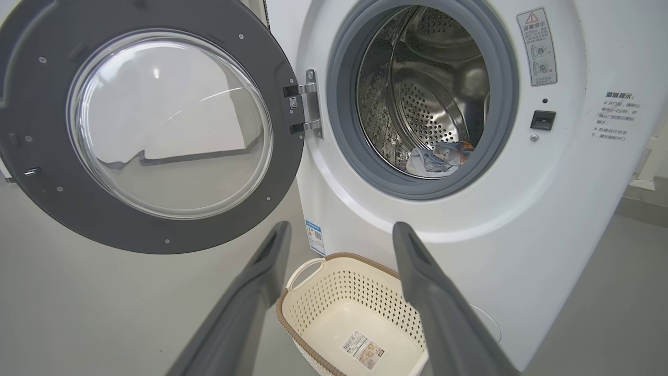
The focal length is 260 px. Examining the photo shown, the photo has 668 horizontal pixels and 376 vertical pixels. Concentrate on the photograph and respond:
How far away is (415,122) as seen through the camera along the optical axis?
68.4 centimetres

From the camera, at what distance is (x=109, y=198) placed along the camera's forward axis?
377 mm

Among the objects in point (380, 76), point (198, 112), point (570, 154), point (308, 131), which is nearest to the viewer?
point (570, 154)

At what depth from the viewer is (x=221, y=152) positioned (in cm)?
44.8

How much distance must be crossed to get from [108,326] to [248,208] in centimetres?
49.2

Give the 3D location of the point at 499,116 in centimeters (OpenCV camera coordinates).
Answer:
(21.0, -9.0, 32.0)

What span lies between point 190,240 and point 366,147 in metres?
0.394

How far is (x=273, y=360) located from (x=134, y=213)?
0.382 meters

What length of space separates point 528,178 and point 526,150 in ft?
0.121

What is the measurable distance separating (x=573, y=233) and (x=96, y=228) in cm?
65.7

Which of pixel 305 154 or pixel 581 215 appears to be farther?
pixel 305 154

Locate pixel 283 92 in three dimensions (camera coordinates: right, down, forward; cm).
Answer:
(-9.1, -17.7, 47.3)

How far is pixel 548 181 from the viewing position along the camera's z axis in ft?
0.996

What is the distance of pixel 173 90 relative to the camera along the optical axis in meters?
0.376

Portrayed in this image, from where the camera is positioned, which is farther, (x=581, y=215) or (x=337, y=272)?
(x=337, y=272)

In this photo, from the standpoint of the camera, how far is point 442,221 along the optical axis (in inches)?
17.49

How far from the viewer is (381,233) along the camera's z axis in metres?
0.538

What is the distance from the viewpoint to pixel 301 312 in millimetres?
547

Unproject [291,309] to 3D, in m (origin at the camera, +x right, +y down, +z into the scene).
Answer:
(-0.083, 0.245, 0.514)

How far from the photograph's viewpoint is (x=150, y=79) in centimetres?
35.6

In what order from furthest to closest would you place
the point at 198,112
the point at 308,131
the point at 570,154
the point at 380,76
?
the point at 380,76 > the point at 308,131 > the point at 198,112 > the point at 570,154

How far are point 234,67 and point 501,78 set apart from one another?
37.8 cm

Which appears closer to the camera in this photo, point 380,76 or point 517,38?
point 517,38
